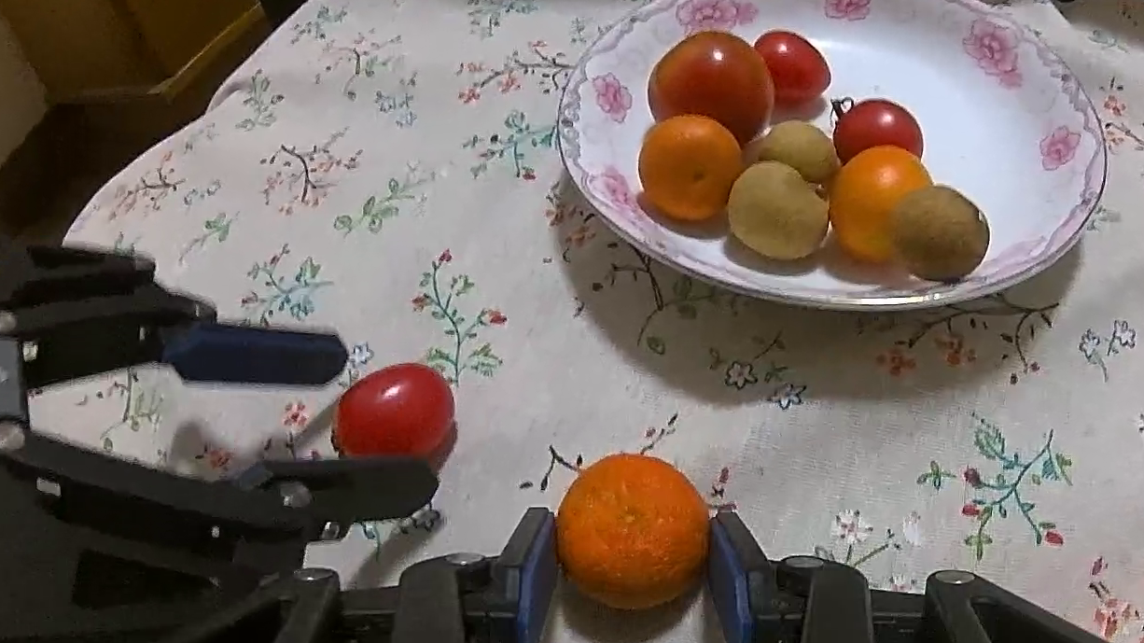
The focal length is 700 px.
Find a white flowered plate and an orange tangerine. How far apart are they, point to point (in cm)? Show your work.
White flowered plate: pixel (997, 92), depth ≈ 22.3 cm
Orange tangerine: pixel (633, 528), depth ≈ 13.3 cm
Gap in the image plane ≈ 19.4 cm
Depth gap = 22.3 − 13.3 = 9.0 cm
Total distance = √(gap in the image plane² + depth gap²) = √(19.4² + 9.0²) = 21.4 cm
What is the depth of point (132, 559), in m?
0.092
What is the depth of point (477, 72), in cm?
29.6
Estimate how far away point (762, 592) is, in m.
0.103
